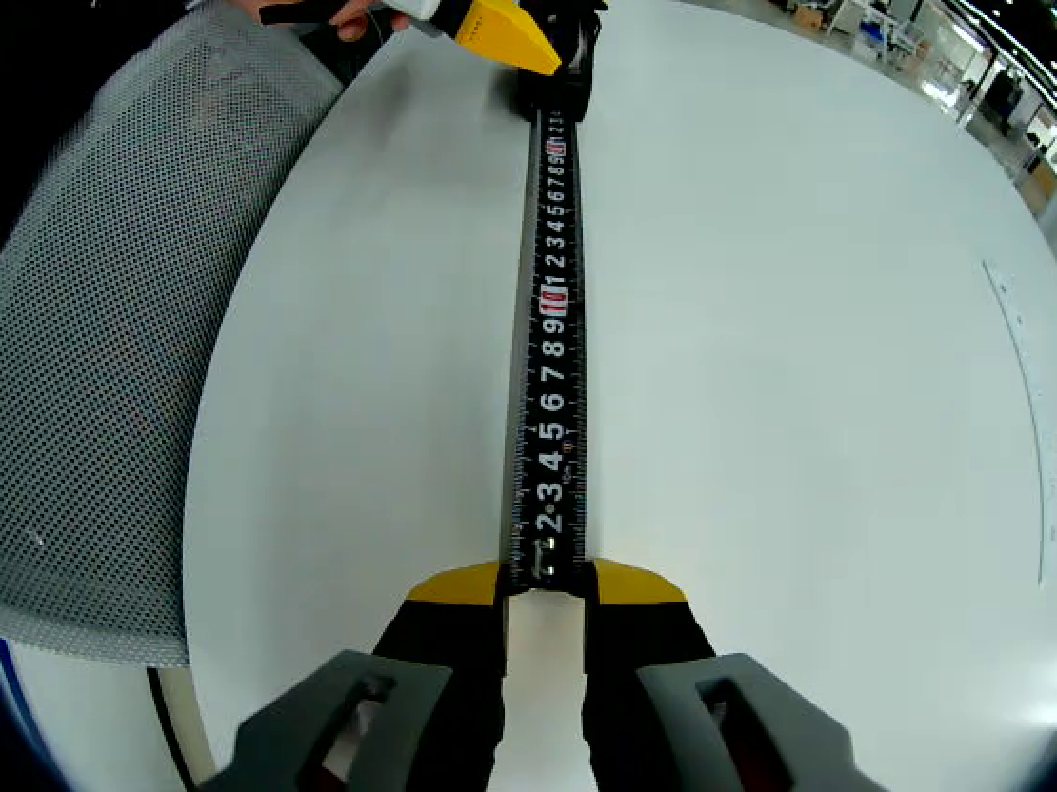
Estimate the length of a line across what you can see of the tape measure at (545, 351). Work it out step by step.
Real size ≈ 2.1 cm
Edge pixels: (520, 350), (582, 353)
Size in pixels = √((582 - 520)² + (353 - 350)²) = 62 px
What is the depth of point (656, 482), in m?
0.134
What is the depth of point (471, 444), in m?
0.140
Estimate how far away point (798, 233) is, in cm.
17.5
